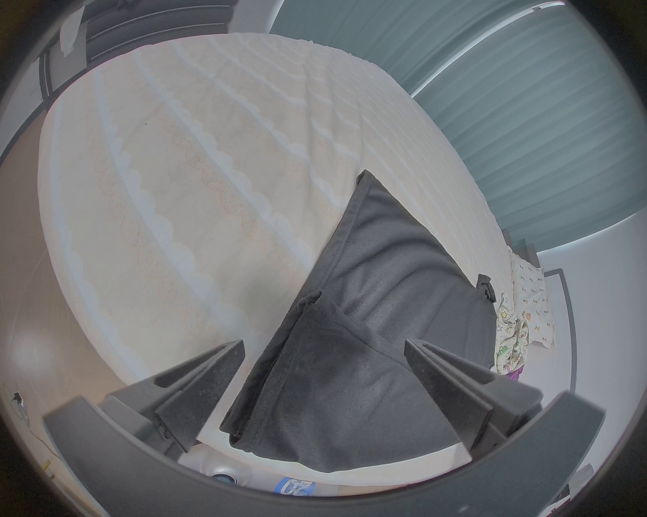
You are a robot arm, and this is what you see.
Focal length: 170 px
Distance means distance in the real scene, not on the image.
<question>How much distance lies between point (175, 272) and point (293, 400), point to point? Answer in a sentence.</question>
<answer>Measured point to point, point (175, 272) and point (293, 400) are 12.2cm apart.</answer>
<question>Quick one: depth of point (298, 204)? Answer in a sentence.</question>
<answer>Along the camera's viewing axis, point (298, 204) is 16.1cm out.</answer>
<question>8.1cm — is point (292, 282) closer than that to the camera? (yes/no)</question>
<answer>no</answer>
